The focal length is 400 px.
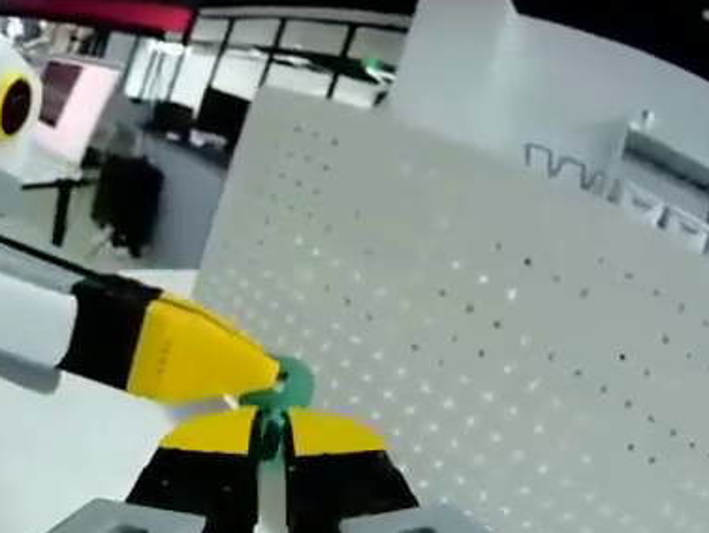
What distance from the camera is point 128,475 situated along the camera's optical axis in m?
0.29

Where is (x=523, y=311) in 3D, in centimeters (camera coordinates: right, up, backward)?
(12.8, -3.5, -27.9)

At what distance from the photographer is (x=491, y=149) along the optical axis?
2597 millimetres

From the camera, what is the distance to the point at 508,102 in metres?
2.50

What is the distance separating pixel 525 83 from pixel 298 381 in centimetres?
290.9

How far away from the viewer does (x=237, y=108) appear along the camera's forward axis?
8.376ft

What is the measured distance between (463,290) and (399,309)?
5.9cm

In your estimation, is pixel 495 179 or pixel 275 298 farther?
pixel 275 298

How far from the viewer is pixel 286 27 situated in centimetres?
393.8

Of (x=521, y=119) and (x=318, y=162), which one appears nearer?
(x=318, y=162)

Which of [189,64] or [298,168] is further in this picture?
[189,64]

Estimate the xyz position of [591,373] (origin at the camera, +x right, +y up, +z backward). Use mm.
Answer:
(177, -81, -248)

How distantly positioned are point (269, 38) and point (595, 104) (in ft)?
11.74

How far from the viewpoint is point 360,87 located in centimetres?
357.2

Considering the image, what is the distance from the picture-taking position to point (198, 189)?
7.346ft

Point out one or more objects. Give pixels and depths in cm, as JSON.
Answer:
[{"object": "small green hook assembly", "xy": [279, 388], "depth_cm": 12.8}]

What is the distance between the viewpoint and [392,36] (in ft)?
11.04

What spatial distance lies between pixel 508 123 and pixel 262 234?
8.487 ft
